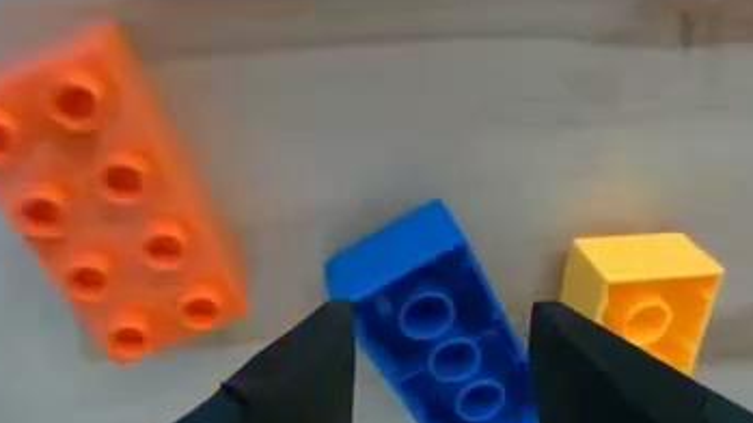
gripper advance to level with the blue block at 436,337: 1.4 in
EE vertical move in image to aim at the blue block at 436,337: down
